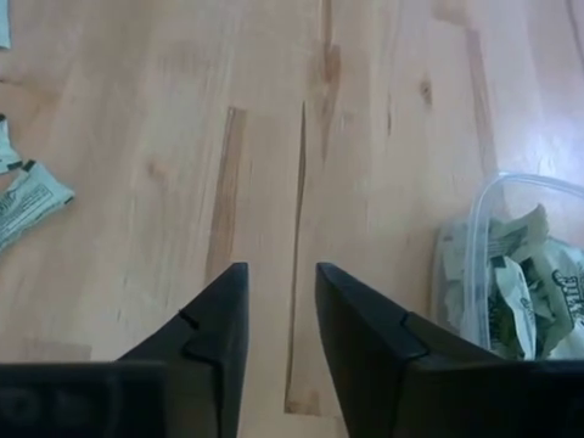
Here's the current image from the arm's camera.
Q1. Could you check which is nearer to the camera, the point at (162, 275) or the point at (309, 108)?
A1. The point at (162, 275)

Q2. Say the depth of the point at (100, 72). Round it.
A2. 21 cm

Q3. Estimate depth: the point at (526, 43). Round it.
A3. 32 cm

